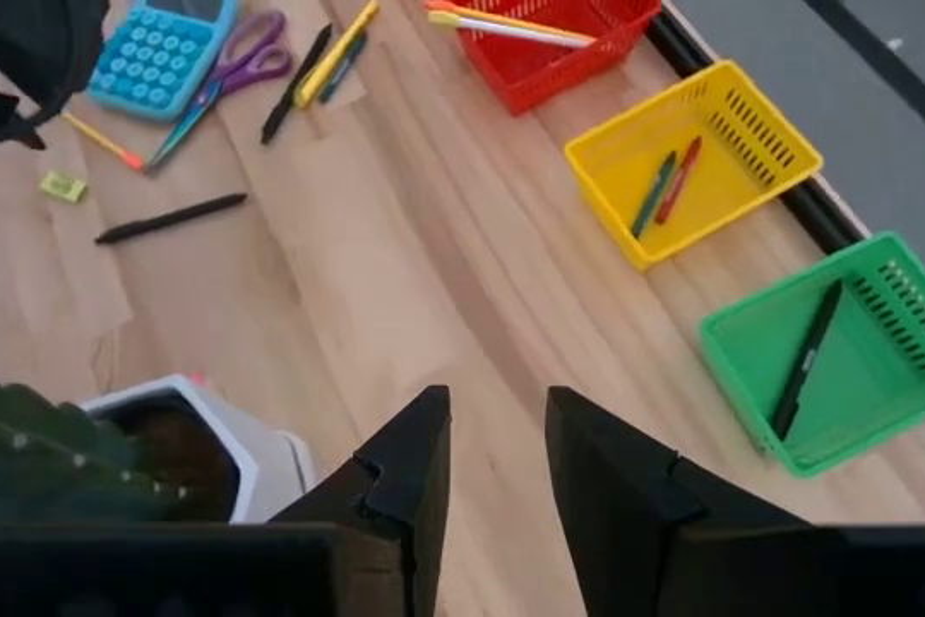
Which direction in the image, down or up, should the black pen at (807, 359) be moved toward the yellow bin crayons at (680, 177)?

up

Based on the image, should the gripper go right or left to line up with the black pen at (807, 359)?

right

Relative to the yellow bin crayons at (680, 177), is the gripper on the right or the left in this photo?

left

